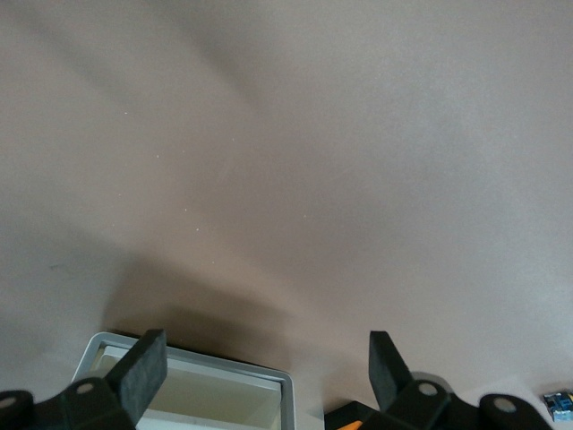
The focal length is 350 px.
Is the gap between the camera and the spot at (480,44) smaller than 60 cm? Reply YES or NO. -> YES.
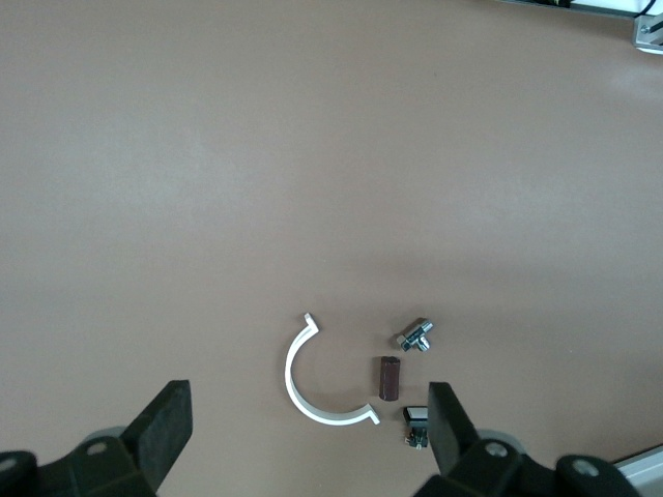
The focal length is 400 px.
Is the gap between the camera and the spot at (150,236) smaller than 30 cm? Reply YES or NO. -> NO.
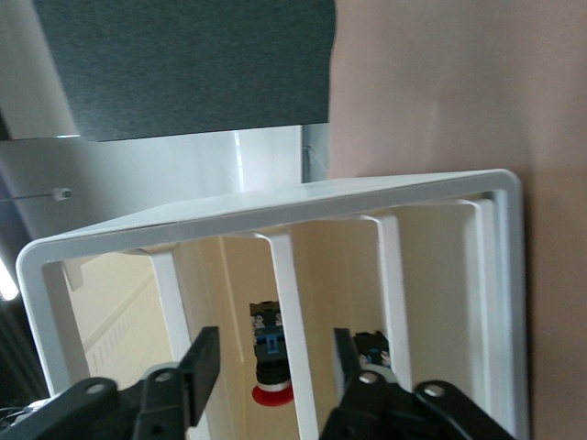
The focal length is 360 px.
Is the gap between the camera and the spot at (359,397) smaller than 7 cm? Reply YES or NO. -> NO.
